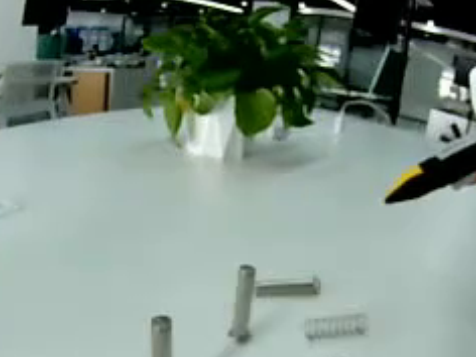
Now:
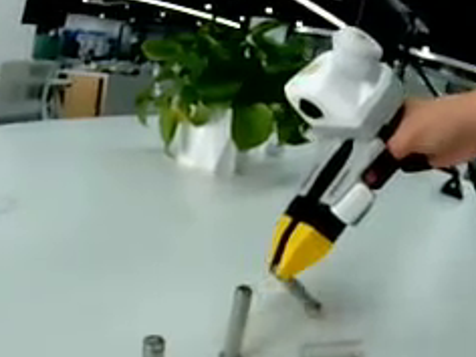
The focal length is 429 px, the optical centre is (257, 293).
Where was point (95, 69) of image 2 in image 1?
[101, 64]
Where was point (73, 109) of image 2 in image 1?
[81, 106]
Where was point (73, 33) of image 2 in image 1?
[75, 30]
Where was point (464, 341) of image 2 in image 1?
[471, 311]
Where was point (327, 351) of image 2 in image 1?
[332, 325]
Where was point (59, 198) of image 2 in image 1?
[69, 194]
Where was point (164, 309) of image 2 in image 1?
[173, 293]
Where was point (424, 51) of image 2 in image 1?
[429, 25]
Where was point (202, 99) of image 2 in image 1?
[205, 89]
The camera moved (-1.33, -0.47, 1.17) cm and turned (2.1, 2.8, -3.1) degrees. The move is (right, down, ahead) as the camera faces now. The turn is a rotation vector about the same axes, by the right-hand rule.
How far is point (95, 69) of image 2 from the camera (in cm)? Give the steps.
In image 1: (101, 64)
Lens distortion: too large to triangulate
Estimated depth ~ 437.0 cm
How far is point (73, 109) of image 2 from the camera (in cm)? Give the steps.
In image 1: (81, 106)
Lens distortion: too large to triangulate
Estimated depth ~ 429.7 cm
